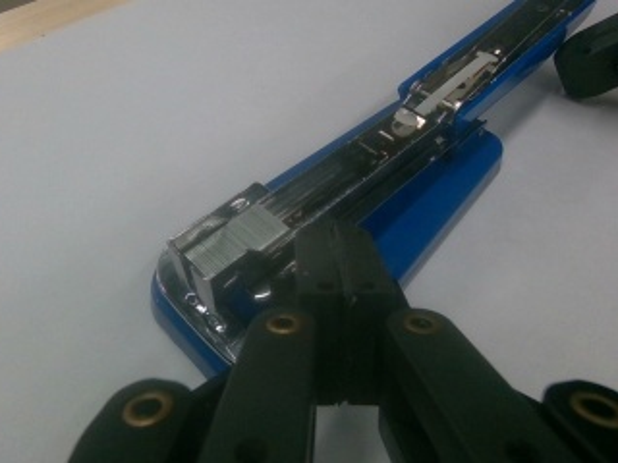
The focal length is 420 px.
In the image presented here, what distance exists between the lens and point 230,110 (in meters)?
0.19

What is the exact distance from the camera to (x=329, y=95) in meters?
0.20

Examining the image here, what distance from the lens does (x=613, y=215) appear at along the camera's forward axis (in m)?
0.15

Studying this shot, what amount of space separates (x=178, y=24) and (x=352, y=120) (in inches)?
5.02

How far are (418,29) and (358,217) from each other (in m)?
0.17

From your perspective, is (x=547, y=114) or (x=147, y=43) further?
(x=147, y=43)

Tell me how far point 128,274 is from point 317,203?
6.8 centimetres

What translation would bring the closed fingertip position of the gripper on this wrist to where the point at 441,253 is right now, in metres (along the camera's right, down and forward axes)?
(0.040, 0.000, 0.029)

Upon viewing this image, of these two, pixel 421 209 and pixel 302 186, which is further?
pixel 421 209

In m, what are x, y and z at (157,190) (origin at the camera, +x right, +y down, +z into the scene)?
(-0.058, -0.016, 0.157)

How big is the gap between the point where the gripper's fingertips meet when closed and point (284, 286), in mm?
25

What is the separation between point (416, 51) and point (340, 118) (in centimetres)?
7.0

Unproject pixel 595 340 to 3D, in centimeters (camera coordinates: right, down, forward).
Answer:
(8.3, 3.2, 12.6)

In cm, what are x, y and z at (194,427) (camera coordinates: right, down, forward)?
(-1.6, 2.8, 5.9)

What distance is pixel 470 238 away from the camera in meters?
0.15

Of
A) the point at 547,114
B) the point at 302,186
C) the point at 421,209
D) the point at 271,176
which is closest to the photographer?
the point at 302,186

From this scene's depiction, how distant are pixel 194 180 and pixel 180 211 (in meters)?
0.02

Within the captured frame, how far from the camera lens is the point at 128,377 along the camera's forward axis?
0.373ft

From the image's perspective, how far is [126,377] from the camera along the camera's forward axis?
0.11 m

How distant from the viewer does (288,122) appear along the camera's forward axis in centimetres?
18.4

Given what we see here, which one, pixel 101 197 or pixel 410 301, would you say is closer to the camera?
pixel 410 301

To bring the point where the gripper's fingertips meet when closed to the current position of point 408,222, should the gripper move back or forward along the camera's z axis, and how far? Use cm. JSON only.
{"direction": "forward", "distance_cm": 2.3}

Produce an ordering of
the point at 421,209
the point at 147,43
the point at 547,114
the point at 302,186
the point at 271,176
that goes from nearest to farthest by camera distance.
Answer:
the point at 302,186 → the point at 421,209 → the point at 271,176 → the point at 547,114 → the point at 147,43

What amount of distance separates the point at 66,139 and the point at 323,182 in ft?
0.41

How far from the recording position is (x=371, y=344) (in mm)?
77

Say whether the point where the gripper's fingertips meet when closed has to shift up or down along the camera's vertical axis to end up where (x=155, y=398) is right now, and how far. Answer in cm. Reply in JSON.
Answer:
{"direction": "down", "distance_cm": 1.7}

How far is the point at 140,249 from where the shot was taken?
14.0 centimetres
